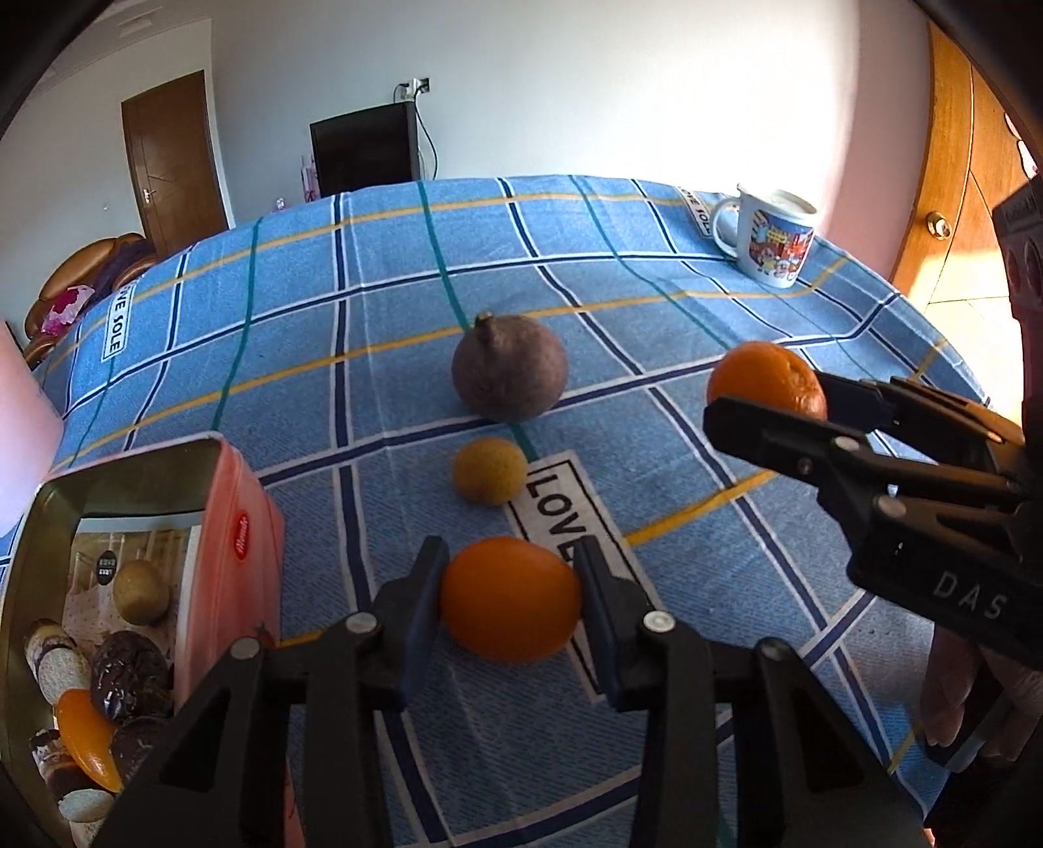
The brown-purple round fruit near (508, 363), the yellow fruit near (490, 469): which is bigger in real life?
brown-purple round fruit
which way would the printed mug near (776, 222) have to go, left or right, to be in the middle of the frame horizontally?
left
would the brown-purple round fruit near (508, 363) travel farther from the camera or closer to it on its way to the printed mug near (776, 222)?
farther
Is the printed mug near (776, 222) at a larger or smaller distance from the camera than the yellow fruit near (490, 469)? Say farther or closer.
farther
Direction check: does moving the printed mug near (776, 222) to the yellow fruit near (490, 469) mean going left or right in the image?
left
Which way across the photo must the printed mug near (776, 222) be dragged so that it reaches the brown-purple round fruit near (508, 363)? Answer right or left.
left
